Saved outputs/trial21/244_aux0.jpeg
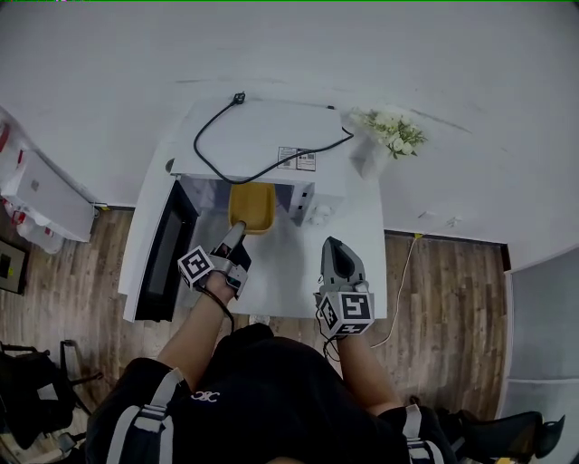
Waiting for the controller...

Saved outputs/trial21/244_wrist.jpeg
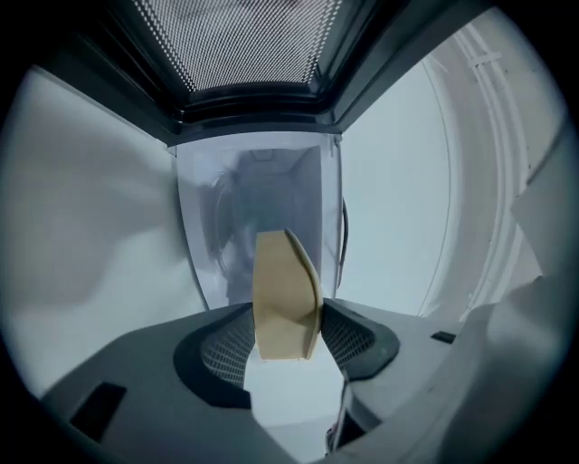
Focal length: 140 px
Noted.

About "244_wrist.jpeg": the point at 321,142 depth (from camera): 7.0 inches
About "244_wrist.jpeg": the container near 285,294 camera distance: 3.5 inches
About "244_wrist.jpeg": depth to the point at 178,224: 7.7 inches
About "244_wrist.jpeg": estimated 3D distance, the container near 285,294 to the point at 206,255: 7.3 inches
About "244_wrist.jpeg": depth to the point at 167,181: 6.5 inches
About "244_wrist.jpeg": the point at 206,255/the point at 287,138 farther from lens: The point at 206,255
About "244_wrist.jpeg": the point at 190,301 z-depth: 8.0 inches
